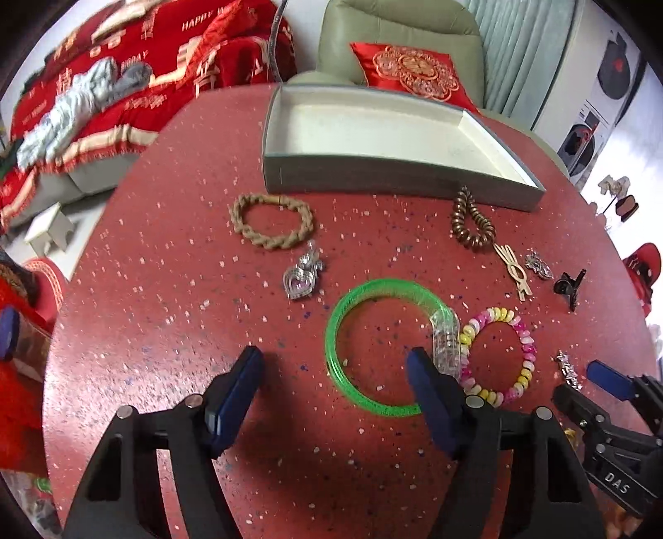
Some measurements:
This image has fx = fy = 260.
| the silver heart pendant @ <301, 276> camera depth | 14.5 cm |
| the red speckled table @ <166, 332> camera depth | 12.4 cm |
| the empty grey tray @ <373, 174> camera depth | 17.9 cm |
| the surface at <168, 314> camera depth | 12.9 cm |
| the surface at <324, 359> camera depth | 12.7 cm |
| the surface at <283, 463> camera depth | 9.8 cm |
